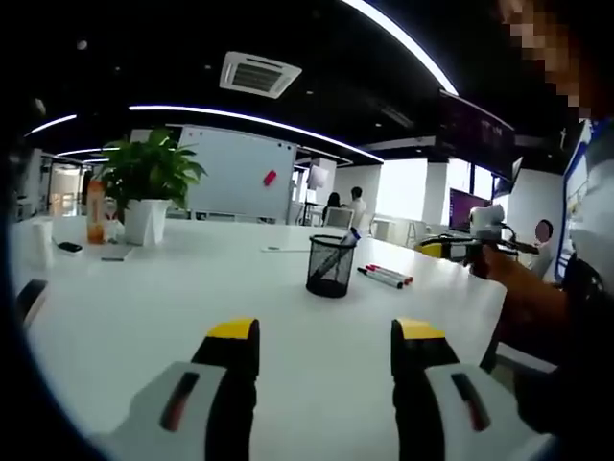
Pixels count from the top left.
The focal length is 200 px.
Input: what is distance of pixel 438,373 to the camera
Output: 2.1 inches
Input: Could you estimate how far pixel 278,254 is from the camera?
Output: 23.2 inches
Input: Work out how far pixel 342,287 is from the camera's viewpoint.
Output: 14.1 inches
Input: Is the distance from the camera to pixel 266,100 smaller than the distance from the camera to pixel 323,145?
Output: yes
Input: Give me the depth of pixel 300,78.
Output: 90.3 inches
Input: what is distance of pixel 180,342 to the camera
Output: 6.3 inches
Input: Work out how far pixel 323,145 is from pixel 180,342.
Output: 226.0 inches
